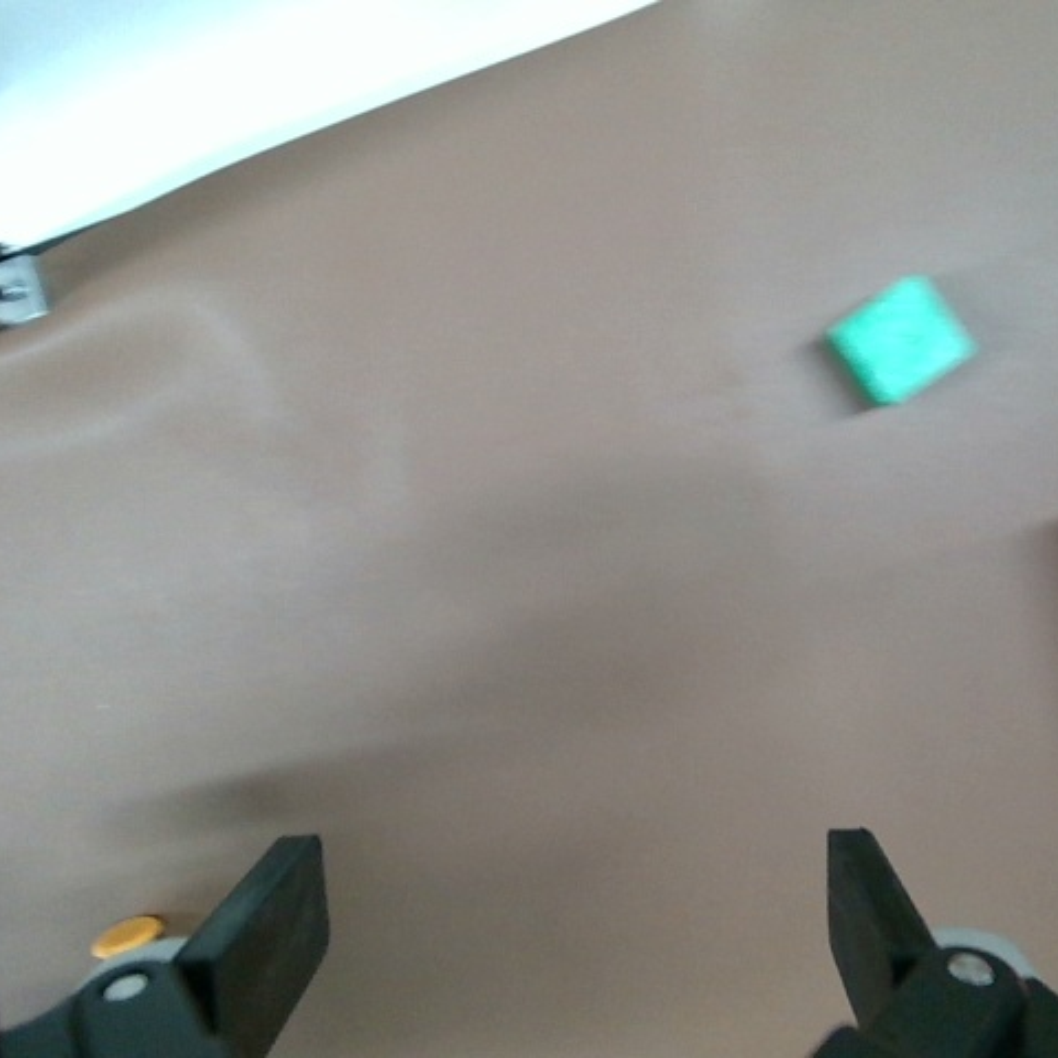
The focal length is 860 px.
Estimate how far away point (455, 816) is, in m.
0.55
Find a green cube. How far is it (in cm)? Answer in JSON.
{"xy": [904, 340], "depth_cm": 43.4}
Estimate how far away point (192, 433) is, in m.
0.55
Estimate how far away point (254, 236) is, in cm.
52.8
